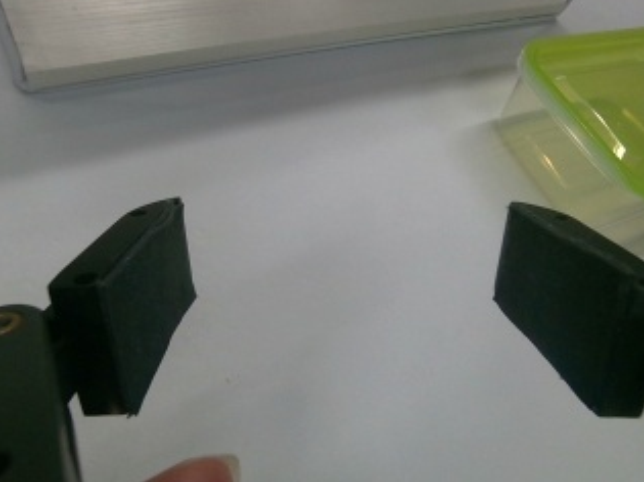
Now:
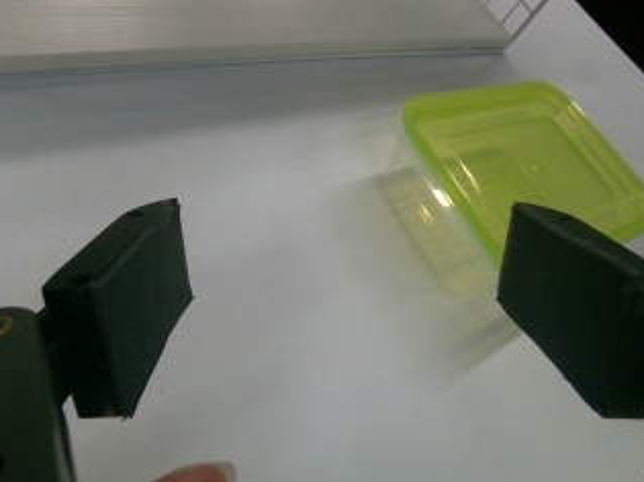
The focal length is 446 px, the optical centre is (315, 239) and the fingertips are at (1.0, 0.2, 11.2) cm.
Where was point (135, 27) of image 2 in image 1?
[180, 29]
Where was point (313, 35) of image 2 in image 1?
[353, 20]
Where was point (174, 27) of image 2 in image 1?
[216, 25]
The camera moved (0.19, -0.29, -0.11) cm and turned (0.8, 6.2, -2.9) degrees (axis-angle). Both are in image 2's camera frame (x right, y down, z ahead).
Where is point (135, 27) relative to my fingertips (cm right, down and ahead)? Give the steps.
Match in image 1: (180, 29)
Lens distortion: small
With the camera's turn undone = (180, 29) rotated by (-0.8, -6.2, 2.9) degrees = (138, 21)
Shift in y = 21 − 27 = -6 px, too small to triangulate
Estimated depth ≈ 22.6 cm
Right of the camera ≈ -9.2 cm
Down from the camera ≈ -10.9 cm
From the fingertips = (right, down, depth) − fingertips = (-9.2, -10.9, 22.6) − (1.0, 0.2, 11.2) = (-10.2, -11.1, 11.4) cm
Is that point where the fingertips would close? no
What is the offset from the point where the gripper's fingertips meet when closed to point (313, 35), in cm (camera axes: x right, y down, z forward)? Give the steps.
Match in image 1: (353, 20)
Lens distortion: small
With the camera's turn undone = (353, 20) rotated by (-0.8, -6.2, 2.9) degrees = (315, 30)
Shift in y = 30 − 35 = -5 px, too small to triangulate
Estimated depth ≈ 27.8 cm
Right of the camera = (x − centre x) × depth / focal length = (313 − 315) × 27.8 / 446 = -0.1 cm
Down from the camera = (y − centre y) × depth / focal length = (35 − 239) × 27.8 / 446 = -12.7 cm
From the fingertips = (right, down, depth) − fingertips = (-0.1, -12.7, 27.8) − (1.0, 0.2, 11.2) = (-1.1, -12.9, 16.6) cm
Is that point where the fingertips would close? no
